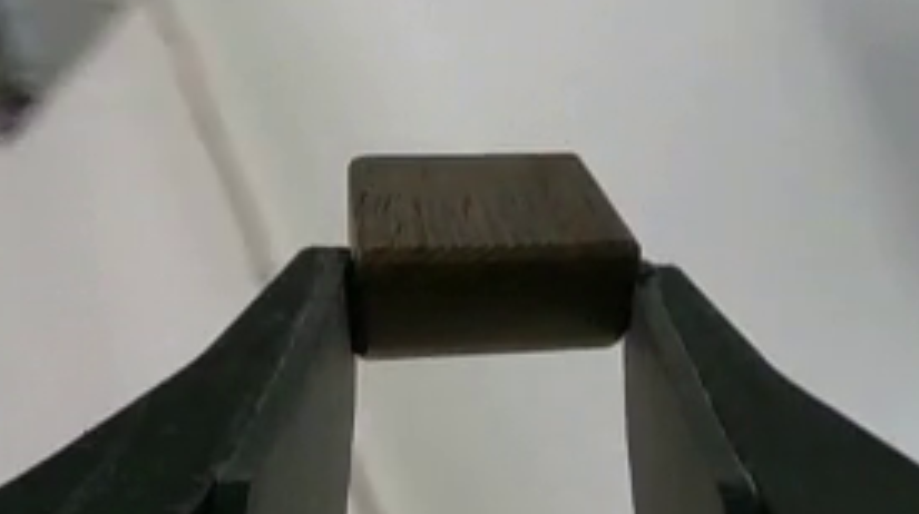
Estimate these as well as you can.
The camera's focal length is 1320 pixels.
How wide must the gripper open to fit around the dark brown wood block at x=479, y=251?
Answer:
approx. 2.9 cm
